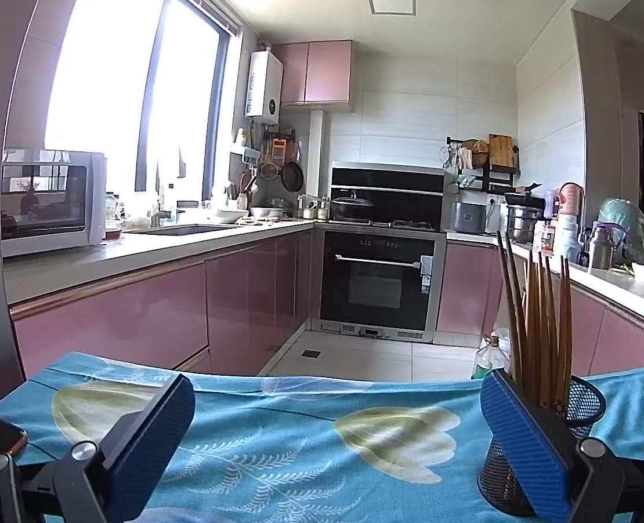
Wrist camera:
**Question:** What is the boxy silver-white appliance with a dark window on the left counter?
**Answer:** It looks like a microwave oven.

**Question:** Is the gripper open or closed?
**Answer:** The gripper is open, with its two jaws spread wide apart.

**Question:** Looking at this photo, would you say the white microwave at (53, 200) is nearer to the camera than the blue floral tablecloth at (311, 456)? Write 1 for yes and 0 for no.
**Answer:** 0

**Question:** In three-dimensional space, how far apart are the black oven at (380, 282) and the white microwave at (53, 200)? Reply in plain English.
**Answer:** 6.9 ft or so.

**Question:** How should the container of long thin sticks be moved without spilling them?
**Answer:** Grip the container around its body and keep it upright, because the tall sticks could tip it over.

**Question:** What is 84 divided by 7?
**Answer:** 12

